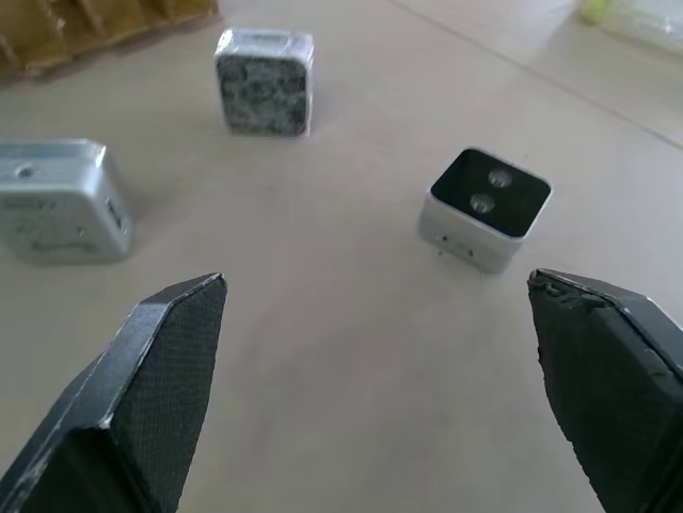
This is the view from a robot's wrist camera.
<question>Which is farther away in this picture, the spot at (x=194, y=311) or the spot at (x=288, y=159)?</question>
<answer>the spot at (x=288, y=159)</answer>
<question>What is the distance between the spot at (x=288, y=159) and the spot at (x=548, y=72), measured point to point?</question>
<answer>approx. 7.5 inches</answer>
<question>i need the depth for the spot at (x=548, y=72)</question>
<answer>approx. 10.7 inches</answer>
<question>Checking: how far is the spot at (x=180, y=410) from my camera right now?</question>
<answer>approx. 2.8 inches</answer>
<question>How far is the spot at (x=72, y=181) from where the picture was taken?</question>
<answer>approx. 5.3 inches</answer>
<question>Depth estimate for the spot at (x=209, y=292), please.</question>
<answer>approx. 3.6 inches</answer>
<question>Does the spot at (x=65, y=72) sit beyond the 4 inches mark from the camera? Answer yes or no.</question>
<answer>yes</answer>
